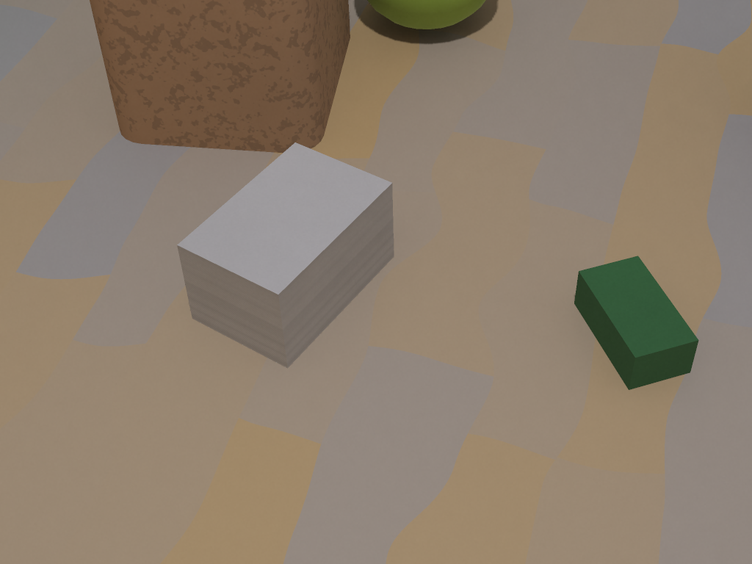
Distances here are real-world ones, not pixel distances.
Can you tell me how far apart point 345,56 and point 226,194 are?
0.315ft

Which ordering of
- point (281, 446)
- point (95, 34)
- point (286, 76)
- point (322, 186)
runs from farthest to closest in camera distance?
point (95, 34) > point (286, 76) > point (322, 186) > point (281, 446)

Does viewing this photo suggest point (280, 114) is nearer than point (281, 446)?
No

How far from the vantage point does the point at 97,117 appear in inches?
17.46

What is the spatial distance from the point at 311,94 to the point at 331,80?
32 mm

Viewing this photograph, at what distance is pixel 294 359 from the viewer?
1.152ft

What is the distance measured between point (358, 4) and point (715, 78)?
0.155 meters

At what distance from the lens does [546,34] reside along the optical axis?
18.75 inches

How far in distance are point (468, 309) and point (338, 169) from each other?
62 mm

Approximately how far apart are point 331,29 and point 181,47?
6.3 cm

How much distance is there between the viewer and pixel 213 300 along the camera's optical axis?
1.149 feet

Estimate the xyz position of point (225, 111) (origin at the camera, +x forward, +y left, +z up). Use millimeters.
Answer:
(414, 55, 62)

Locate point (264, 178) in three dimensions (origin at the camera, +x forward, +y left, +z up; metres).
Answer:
(0.363, 0.036, 0.033)

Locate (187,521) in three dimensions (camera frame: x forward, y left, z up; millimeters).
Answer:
(311, 52, -66)

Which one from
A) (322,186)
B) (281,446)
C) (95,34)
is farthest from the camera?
(95,34)

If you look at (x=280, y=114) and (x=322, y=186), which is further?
(x=280, y=114)

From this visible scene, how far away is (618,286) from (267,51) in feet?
0.477

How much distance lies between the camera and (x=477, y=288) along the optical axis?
37.1cm

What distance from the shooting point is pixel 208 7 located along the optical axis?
0.384 meters

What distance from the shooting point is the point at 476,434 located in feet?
1.081

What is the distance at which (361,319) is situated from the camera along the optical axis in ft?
1.191

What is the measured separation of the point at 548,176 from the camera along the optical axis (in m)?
0.411

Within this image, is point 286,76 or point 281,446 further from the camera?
point 286,76
